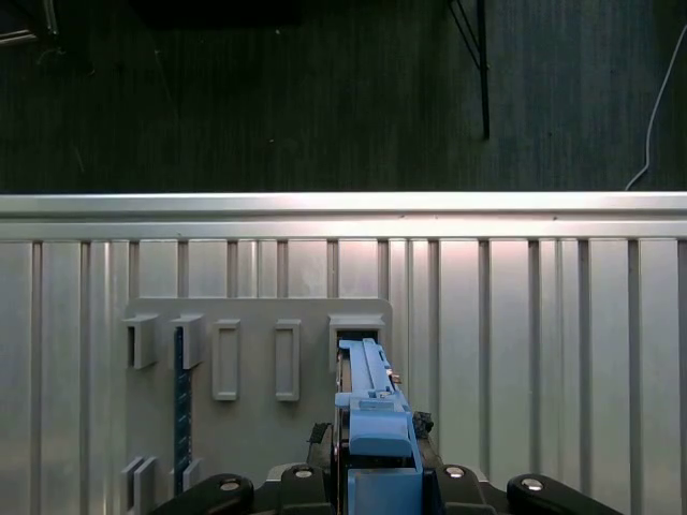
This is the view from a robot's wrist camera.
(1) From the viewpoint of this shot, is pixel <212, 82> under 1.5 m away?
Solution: yes
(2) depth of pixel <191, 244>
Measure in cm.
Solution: Approximately 33.5 cm.
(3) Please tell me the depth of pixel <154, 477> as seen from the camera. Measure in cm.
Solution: About 32.2 cm from the camera.
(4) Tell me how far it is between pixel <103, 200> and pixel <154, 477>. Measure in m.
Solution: It comes to 0.220 m.
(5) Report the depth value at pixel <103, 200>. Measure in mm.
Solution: I'd estimate 335 mm.
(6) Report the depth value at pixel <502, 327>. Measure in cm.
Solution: It's about 33.3 cm away.
